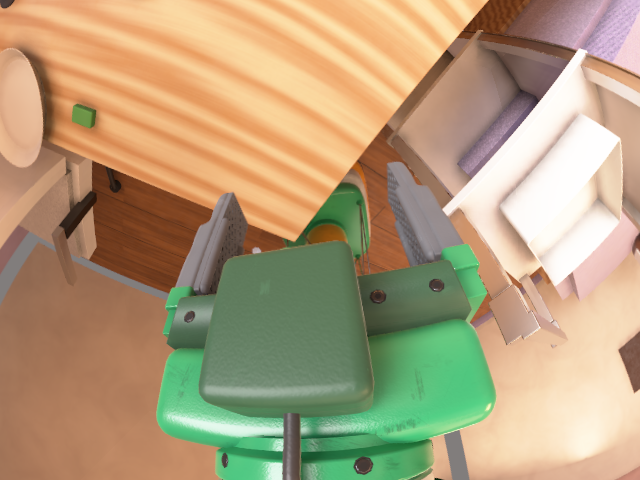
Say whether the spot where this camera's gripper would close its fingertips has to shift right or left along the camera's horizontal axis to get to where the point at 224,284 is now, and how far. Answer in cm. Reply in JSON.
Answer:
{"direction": "left", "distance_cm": 1.6}

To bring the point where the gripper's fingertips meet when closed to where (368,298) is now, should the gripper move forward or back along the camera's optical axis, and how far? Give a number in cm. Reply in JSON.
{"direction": "back", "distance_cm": 8.7}

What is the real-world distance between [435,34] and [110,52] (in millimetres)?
476

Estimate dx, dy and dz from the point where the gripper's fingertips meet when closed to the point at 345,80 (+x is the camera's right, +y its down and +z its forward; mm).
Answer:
(40, -191, 143)

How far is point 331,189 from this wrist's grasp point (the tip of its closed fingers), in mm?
276

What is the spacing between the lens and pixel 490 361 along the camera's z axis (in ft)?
7.645

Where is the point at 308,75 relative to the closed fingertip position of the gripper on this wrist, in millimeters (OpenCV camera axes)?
(-11, -194, 136)

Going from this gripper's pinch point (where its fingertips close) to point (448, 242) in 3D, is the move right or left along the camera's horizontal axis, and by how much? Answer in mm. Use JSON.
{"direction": "right", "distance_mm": 55}

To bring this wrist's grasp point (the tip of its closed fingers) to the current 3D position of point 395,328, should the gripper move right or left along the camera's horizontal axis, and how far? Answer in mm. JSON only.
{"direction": "right", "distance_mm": 25}

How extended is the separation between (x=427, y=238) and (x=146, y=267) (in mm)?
2033

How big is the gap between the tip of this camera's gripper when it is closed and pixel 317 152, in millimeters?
244

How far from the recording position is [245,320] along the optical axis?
45 millimetres

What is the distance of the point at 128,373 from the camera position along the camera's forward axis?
1304 mm

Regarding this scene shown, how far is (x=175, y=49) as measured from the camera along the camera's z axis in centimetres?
23.6

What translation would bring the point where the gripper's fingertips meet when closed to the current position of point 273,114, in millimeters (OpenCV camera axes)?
(-62, -151, 171)

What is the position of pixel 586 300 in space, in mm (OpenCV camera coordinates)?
(2806, 637, 1531)

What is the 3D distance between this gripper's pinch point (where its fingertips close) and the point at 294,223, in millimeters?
318

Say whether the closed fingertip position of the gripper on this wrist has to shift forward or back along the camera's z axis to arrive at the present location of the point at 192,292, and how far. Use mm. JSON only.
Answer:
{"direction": "back", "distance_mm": 60}

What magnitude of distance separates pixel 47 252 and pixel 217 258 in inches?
105.90

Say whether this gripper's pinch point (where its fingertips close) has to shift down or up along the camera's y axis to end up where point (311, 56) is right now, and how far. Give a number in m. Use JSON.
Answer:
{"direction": "up", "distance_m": 0.214}
